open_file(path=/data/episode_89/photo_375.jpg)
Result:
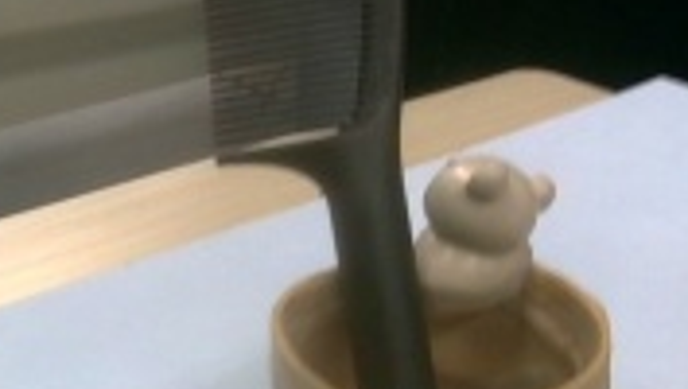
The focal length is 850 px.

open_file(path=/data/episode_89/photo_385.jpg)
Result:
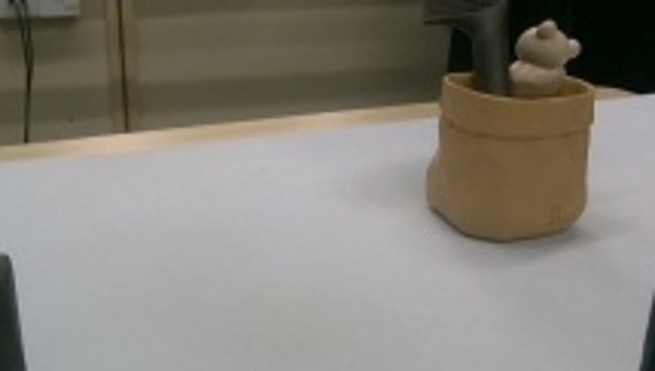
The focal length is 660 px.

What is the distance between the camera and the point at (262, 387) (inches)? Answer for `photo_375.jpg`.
It's roughly 11.1 inches from the lens.
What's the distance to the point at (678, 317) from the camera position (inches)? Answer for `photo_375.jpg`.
I'd estimate 13.2 inches.
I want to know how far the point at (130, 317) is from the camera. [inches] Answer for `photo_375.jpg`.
Depth: 12.1 inches.
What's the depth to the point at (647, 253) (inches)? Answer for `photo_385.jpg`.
Depth: 14.2 inches.
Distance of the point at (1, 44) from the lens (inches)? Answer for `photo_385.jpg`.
Estimated at 52.4 inches.
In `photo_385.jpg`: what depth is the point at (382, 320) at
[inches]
Around 11.2 inches.
